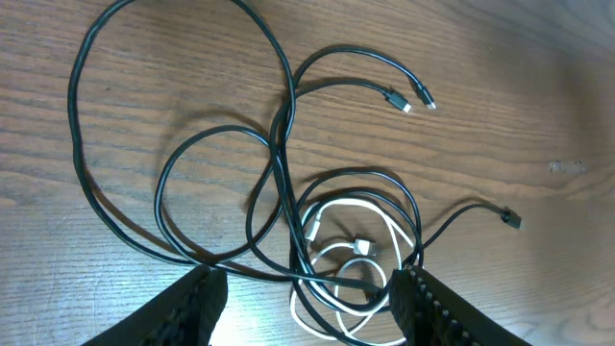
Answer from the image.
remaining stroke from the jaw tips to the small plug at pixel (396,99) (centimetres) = 23
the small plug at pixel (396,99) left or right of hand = right
